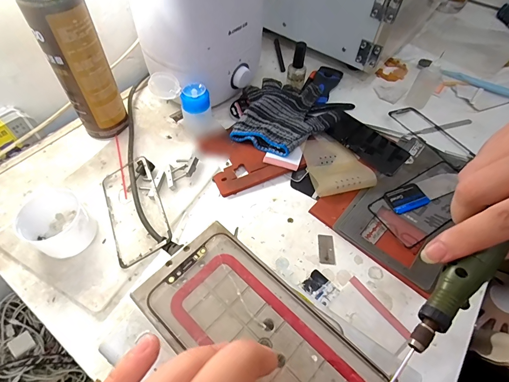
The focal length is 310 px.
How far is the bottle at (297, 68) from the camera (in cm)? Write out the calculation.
Edge pixels: (301, 41), (294, 86)
Actual size ~ 7.9 cm
Size in the image = sqrt((301 - 294)**2 + (86 - 41)**2) = 46 px
Distance = focal length * actual size / size in the image = 310 * 7.9 / 46 = 53.2 cm
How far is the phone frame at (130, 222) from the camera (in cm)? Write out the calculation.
Edge pixels: (124, 166), (148, 255)
Actual size ~ 11.6 cm
Size in the image = sqrt((148 - 124)**2 + (255 - 166)**2) = 92 px
Distance = focal length * actual size / size in the image = 310 * 11.6 / 92 = 39.1 cm
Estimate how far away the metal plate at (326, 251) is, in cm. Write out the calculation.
Edge pixels: (325, 234), (327, 264)
Actual size ~ 3.6 cm
Size in the image = sqrt((327 - 325)**2 + (264 - 234)**2) = 30 px
Distance = focal length * actual size / size in the image = 310 * 3.6 / 30 = 37.2 cm
